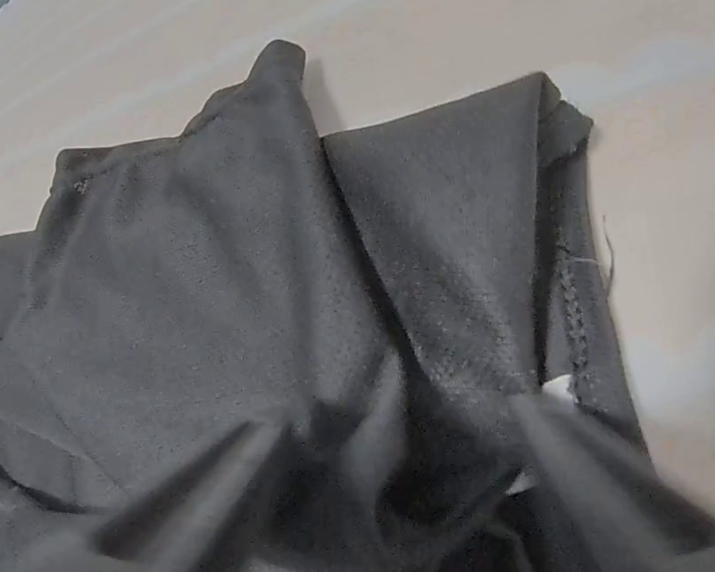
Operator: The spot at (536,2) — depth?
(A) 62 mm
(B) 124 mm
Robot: (B)
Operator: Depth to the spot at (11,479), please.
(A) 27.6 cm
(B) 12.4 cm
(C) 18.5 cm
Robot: (C)
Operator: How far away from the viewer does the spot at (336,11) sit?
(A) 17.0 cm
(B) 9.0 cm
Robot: (A)
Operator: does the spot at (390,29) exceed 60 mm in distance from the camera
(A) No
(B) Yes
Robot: (B)
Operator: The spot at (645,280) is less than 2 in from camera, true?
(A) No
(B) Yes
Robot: (A)
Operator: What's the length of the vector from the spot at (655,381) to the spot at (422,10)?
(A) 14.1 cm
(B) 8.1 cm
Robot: (A)
